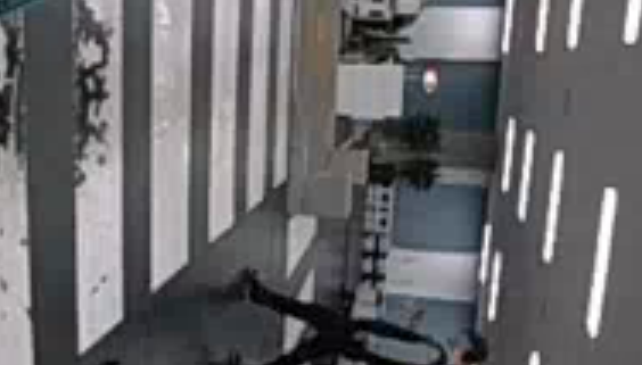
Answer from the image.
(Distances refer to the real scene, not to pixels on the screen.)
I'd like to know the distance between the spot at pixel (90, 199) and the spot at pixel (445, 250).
10.66 m.
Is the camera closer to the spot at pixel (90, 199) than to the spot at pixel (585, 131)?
Yes.
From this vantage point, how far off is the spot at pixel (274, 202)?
6.19 m.
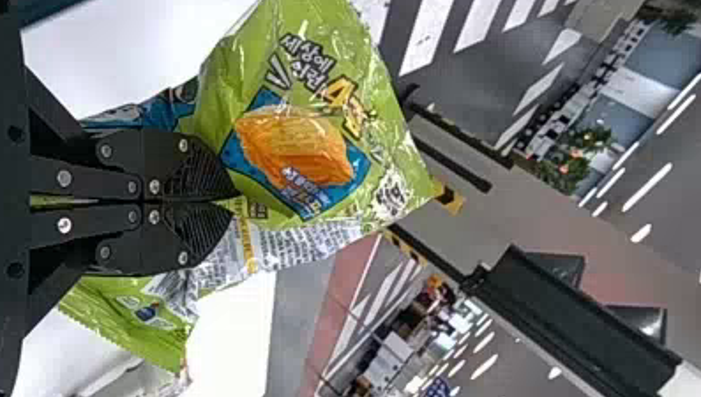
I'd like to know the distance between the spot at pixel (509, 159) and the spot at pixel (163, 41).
2.57 m.
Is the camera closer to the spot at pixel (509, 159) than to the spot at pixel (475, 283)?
No.
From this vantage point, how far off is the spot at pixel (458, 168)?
2.39 m.
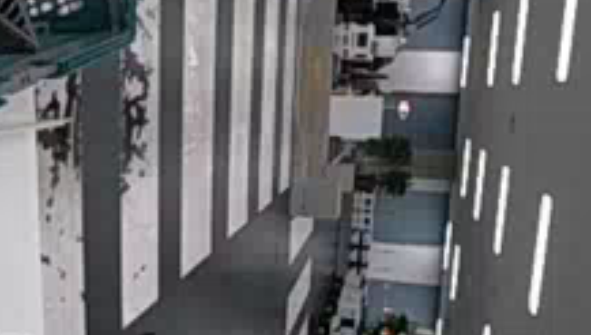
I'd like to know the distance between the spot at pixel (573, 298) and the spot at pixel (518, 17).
4.83 m.
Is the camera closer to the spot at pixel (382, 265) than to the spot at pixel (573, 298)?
No.
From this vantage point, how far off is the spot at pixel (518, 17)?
8.67 m.
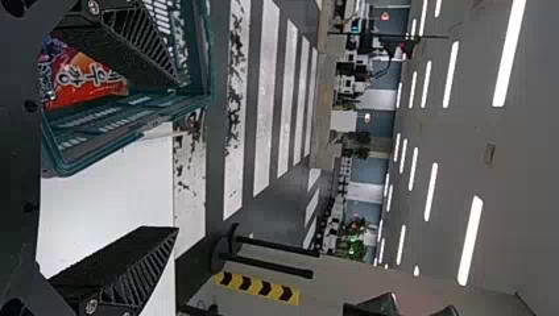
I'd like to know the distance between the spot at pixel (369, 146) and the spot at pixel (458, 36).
9.42 m.
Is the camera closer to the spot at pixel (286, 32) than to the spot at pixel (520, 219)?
No.
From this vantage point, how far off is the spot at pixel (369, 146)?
14.60 m.
